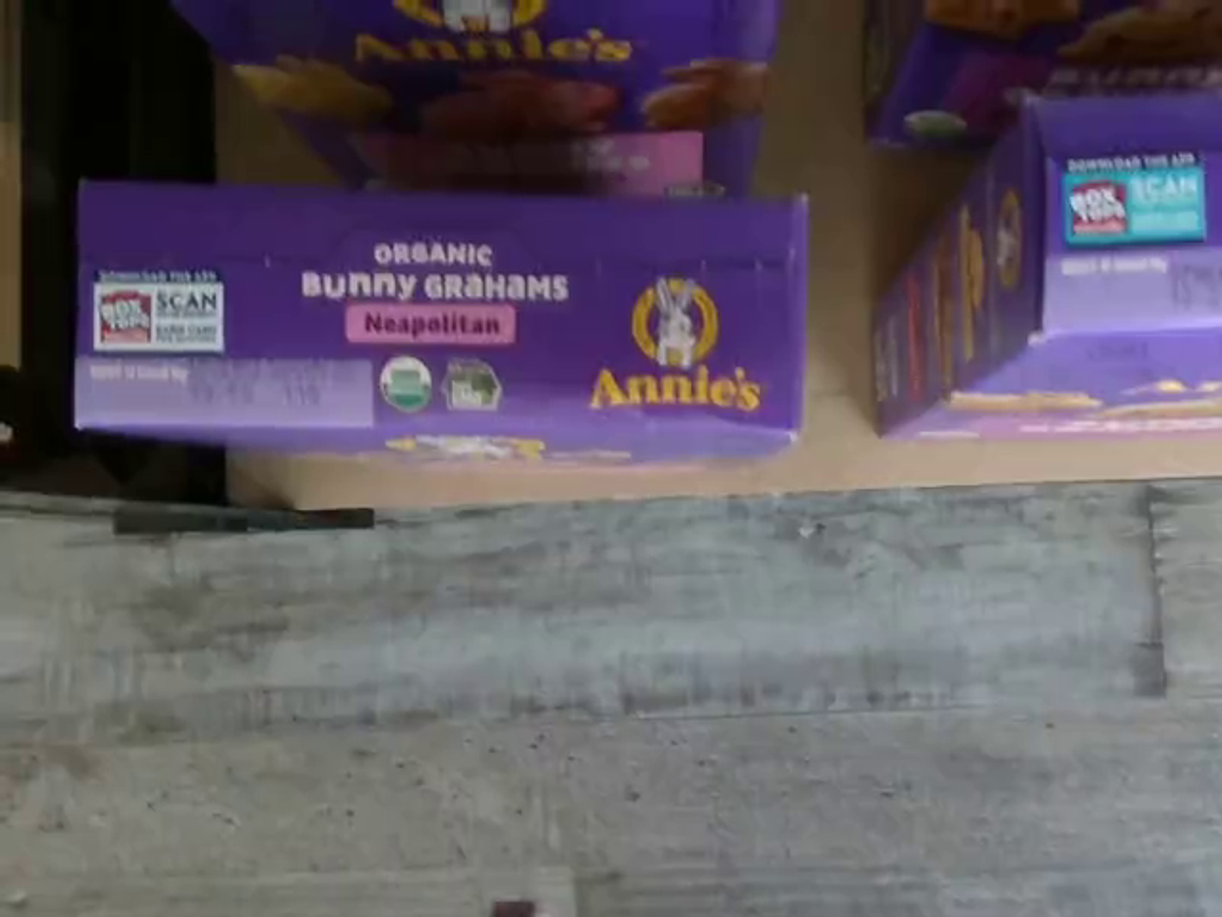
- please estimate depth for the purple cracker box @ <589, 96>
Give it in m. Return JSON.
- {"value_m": 0.301}
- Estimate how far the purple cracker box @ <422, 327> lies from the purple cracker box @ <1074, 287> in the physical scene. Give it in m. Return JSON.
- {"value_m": 0.118}
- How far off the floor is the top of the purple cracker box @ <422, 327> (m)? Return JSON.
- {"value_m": 0.275}
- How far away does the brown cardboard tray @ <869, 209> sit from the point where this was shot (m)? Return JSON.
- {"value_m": 0.411}
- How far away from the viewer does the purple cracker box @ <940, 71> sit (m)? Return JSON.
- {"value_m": 0.342}
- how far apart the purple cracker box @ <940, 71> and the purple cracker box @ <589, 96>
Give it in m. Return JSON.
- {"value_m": 0.112}
